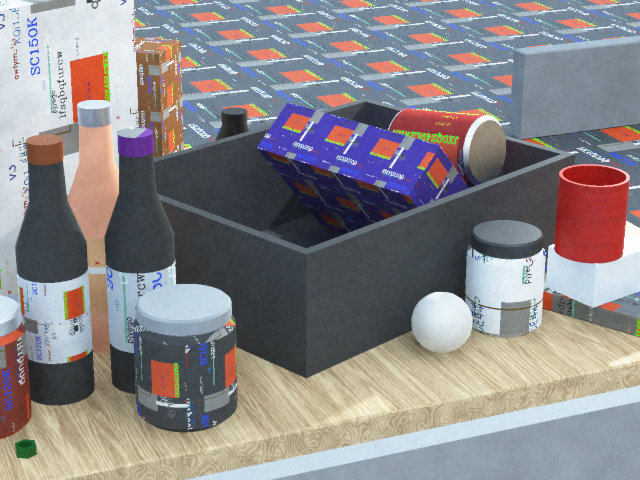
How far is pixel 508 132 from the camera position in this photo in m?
4.09

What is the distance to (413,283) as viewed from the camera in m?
1.42

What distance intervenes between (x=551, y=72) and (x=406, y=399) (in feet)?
9.19

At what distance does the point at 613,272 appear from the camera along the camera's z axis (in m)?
1.44

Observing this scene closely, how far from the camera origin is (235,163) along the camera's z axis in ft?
5.30

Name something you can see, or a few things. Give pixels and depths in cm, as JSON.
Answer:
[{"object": "bottle", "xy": [54, 282], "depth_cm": 124.6}]

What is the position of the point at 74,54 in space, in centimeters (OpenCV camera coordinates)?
(-23.9, -18.1, 145.1)

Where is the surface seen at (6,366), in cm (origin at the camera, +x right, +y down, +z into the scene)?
(-25.4, 10.3, 120.7)

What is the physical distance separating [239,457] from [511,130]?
2.92m

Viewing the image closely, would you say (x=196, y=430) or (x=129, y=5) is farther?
(x=129, y=5)

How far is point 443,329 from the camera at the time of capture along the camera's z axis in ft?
4.45

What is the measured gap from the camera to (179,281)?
4.706 feet

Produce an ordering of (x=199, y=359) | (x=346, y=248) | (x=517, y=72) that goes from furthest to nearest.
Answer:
(x=517, y=72), (x=346, y=248), (x=199, y=359)

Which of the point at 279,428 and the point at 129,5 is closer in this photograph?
the point at 279,428

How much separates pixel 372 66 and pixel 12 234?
337.1cm

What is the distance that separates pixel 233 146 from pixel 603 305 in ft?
1.43

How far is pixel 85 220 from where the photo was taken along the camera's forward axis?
1339 millimetres

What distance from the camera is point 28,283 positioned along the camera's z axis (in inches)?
49.24
